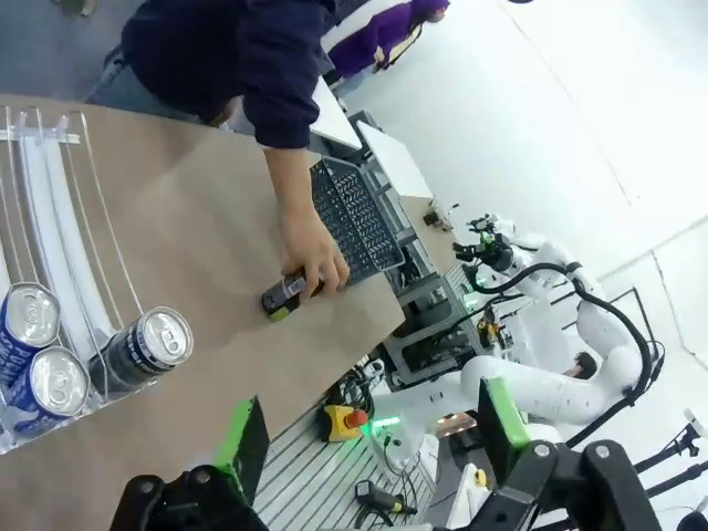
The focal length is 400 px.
spatial distance the dispenser cans at (149, 342) to the held Pepsi can at (283, 297) (cm): 35.6
distance from camera to the held Pepsi can at (283, 297) (cm): 65.6
depth margin pixel (573, 388) over pixel (34, 204) (cm): 43.8
the dispenser cans at (149, 342) z distance from camera (cm): 30.5
pixel (389, 397) vs pixel (469, 326) farther: pixel (469, 326)
